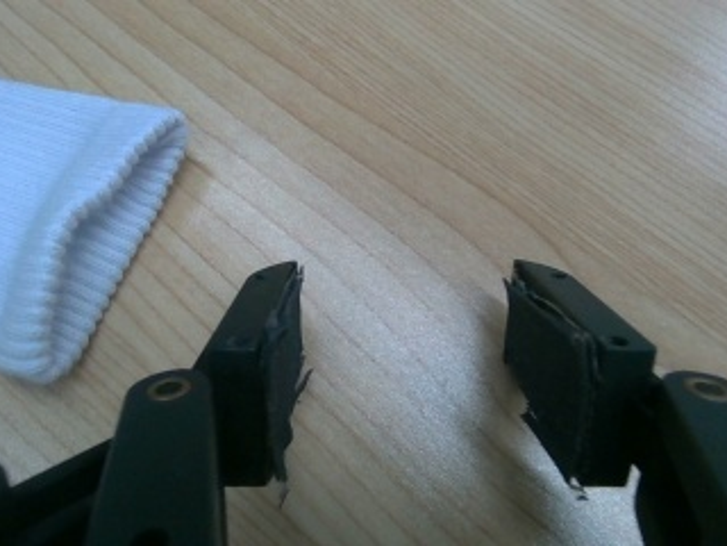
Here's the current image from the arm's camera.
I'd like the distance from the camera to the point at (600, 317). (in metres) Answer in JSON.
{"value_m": 0.074}

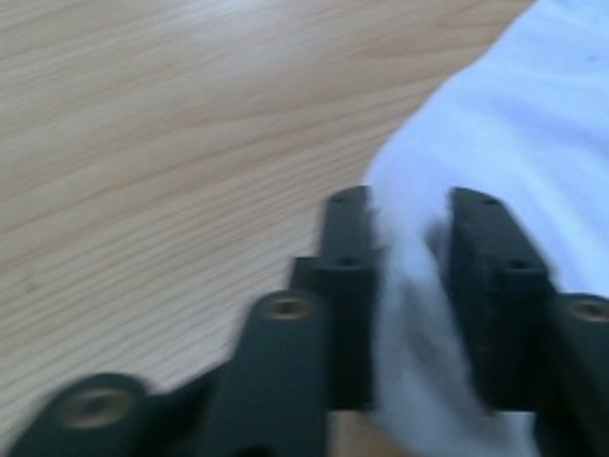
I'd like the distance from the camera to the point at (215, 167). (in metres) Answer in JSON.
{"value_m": 0.159}

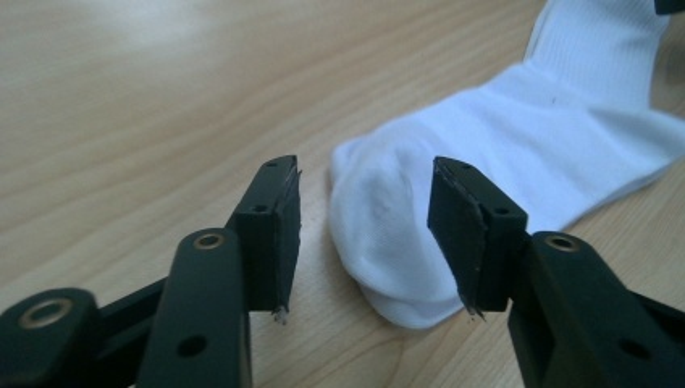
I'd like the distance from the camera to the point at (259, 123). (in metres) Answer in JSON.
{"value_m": 0.164}

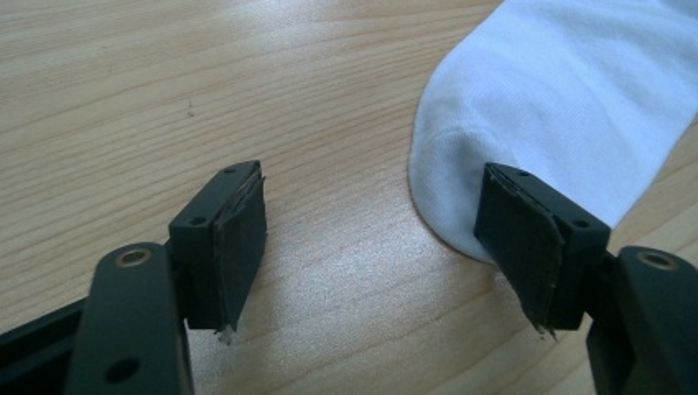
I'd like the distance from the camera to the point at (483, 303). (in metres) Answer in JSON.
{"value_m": 0.099}

